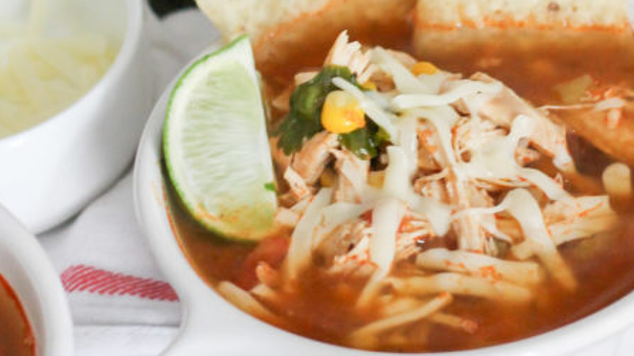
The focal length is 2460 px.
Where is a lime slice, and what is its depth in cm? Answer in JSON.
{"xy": [223, 145], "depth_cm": 65.0}
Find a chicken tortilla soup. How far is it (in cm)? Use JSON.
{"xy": [465, 189], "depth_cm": 63.4}
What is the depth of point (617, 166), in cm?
64.9
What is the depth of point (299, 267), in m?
0.629
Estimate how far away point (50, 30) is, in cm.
75.9
